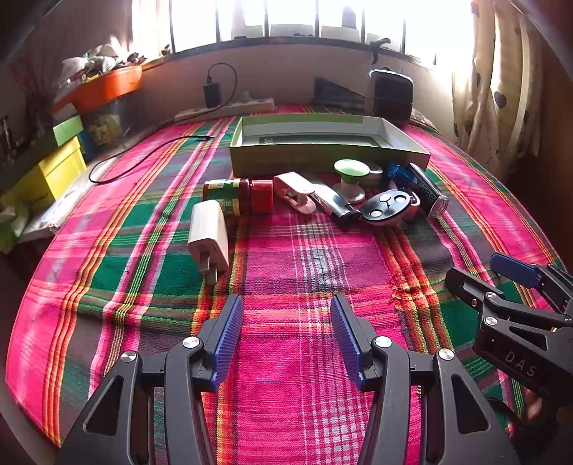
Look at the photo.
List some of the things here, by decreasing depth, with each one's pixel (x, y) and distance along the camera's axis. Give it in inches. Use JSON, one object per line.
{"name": "white power strip", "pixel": [267, 105], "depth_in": 18.2}
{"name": "black power plug", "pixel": [212, 91], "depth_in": 17.1}
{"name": "black speaker", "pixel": [393, 91], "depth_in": 14.3}
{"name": "green open box", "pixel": [270, 145], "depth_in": 8.1}
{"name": "green white suction holder", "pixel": [351, 172], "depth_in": 7.1}
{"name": "pink clip", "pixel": [290, 186], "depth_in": 7.0}
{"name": "red-capped bottle", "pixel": [239, 196], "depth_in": 6.5}
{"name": "white power adapter", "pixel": [207, 244], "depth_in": 5.0}

